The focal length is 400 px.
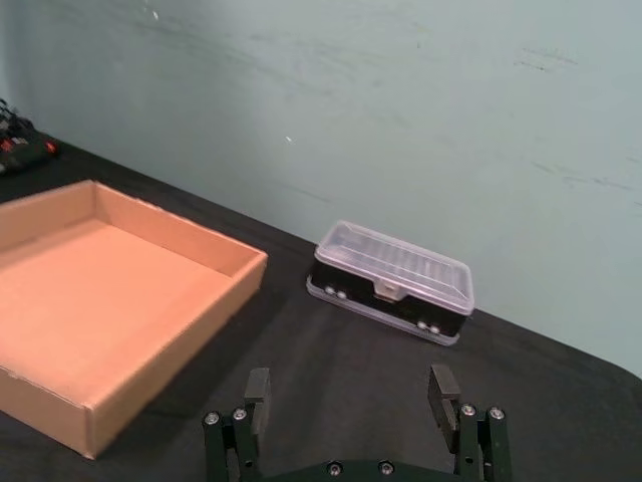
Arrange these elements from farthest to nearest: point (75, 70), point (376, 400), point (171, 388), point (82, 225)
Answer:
point (75, 70), point (82, 225), point (376, 400), point (171, 388)

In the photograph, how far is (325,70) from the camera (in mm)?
668

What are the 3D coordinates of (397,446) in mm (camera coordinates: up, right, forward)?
(-138, 52, 266)

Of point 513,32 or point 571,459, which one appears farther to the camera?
point 513,32

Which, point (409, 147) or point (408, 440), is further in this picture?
point (409, 147)

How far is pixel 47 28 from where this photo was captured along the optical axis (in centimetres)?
84.1

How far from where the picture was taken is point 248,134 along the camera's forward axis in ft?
2.500

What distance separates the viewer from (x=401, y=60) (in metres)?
0.621

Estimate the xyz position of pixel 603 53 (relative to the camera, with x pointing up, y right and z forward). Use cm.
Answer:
(25.5, 38.3, 53.0)

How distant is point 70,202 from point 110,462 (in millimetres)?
260

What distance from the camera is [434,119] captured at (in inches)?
25.01

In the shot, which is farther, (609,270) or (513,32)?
(609,270)

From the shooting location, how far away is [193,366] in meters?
0.280

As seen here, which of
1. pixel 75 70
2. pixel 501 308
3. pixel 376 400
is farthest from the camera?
pixel 75 70

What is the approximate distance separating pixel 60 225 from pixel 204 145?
47.1 cm

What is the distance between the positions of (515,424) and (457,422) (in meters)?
0.225

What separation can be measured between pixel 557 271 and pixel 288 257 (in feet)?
1.570

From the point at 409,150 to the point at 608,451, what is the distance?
0.484 m

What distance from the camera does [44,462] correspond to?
201 millimetres

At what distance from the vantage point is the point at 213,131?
787 millimetres

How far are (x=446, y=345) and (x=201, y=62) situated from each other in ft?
2.194

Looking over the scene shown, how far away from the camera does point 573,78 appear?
551mm

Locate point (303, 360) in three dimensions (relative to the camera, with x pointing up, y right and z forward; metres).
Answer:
(-0.094, -0.013, 0.311)
